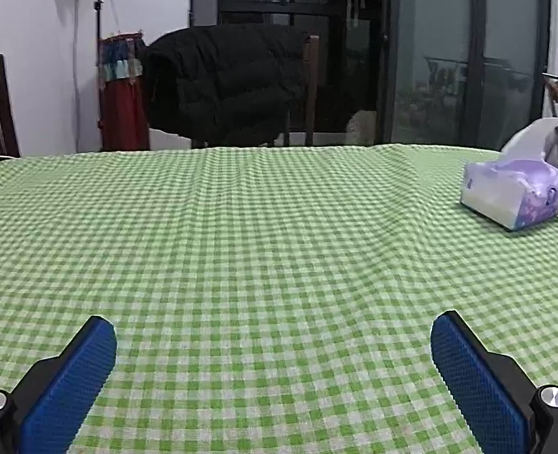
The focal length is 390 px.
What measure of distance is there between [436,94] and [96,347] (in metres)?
2.357

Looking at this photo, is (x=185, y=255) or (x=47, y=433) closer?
(x=47, y=433)

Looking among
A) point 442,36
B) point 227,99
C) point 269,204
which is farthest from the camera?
point 442,36

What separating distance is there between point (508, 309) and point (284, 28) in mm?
1038

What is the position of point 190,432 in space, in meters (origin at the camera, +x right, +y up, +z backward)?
(-0.045, -0.108, -0.181)

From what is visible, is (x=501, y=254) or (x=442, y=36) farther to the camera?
(x=442, y=36)

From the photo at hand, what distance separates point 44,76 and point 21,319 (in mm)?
1498

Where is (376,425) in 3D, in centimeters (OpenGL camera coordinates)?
(5.2, -10.8, -18.8)

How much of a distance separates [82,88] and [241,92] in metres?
1.003

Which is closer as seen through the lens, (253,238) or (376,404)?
(376,404)

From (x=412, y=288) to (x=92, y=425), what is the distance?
0.253 metres

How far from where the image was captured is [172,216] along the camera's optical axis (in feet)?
1.377

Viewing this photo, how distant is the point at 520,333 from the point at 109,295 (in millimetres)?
315

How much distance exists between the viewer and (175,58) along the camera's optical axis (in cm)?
97.9

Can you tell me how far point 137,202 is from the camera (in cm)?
45.4

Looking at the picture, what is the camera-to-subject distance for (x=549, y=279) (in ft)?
1.008

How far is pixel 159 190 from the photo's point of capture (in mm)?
494

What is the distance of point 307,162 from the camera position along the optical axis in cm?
61.4

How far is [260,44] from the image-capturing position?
102.8cm

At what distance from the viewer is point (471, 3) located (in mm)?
1841

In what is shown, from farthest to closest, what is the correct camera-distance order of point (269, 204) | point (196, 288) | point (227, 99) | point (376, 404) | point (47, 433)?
point (227, 99), point (269, 204), point (196, 288), point (376, 404), point (47, 433)

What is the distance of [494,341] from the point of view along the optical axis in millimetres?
241

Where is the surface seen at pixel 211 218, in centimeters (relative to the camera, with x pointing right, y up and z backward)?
(-7.3, 0.9, -42.2)
